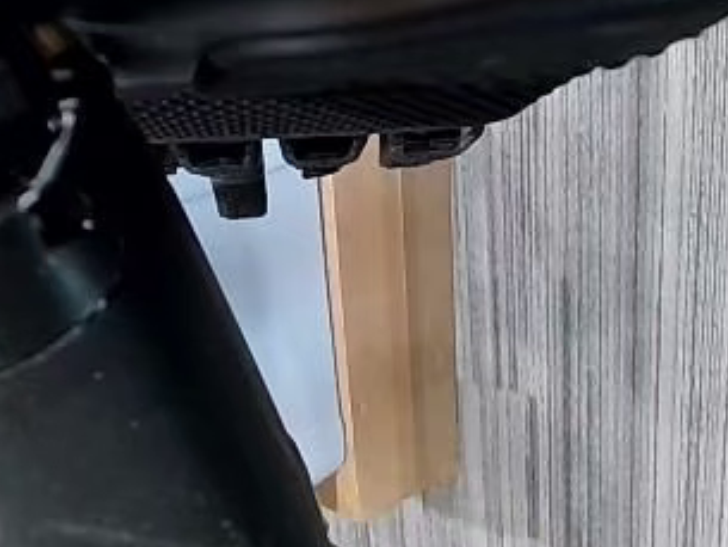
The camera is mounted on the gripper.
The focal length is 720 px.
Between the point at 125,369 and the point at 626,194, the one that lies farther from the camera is the point at 626,194.
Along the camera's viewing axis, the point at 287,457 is 70 mm out.
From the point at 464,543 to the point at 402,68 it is 961 mm.
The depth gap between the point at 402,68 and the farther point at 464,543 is 880 mm.
